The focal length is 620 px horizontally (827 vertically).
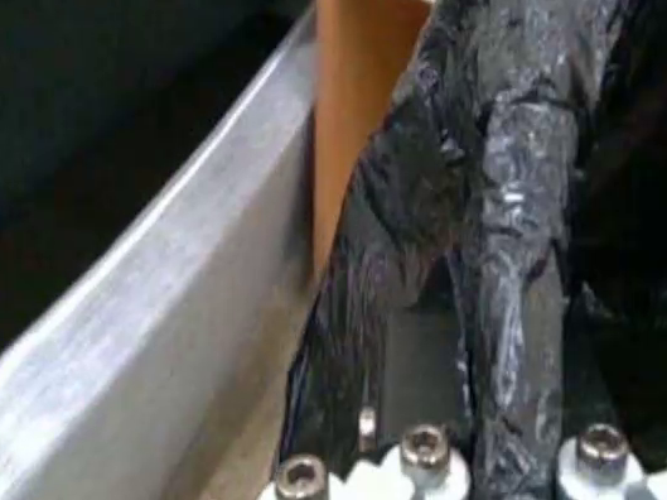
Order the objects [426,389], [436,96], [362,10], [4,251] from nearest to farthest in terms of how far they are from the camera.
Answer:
1. [426,389]
2. [436,96]
3. [4,251]
4. [362,10]

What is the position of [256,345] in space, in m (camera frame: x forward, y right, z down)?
(0.542, -0.065, 0.063)

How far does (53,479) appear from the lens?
0.327m

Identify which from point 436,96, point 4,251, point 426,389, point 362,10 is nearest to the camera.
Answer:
point 426,389

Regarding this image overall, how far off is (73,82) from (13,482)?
0.153 metres

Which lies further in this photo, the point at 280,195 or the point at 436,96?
the point at 280,195

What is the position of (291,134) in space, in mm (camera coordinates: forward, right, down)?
(500, -31, -68)

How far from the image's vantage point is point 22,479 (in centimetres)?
31.2

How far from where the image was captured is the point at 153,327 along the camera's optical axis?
14.98 inches

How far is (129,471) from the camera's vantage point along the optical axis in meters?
0.391

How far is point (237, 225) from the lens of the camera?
0.446 meters

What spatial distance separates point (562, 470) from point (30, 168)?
1.014ft

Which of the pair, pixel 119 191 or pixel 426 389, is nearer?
pixel 426 389

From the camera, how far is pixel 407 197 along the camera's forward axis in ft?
0.436

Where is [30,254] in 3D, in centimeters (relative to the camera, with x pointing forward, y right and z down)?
(33.6, -15.4, 0.3)

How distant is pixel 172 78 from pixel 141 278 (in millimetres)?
96

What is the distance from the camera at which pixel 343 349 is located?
143 mm

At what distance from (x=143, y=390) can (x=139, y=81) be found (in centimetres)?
13.8

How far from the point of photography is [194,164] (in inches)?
17.06

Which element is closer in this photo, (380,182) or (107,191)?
(380,182)

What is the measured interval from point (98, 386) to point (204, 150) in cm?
14.8

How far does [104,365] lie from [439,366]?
29.3 cm

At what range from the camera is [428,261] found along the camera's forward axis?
0.123m
